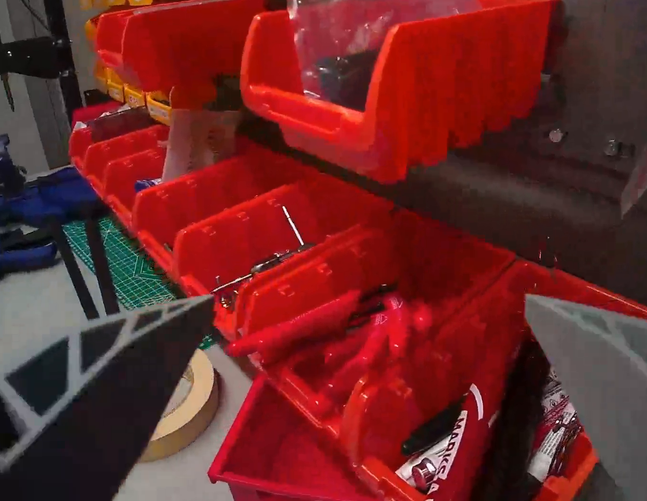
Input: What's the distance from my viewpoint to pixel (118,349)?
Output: 0.084m
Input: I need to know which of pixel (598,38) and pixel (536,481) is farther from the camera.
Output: Pixel (598,38)
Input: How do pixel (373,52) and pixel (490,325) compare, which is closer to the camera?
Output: Pixel (373,52)
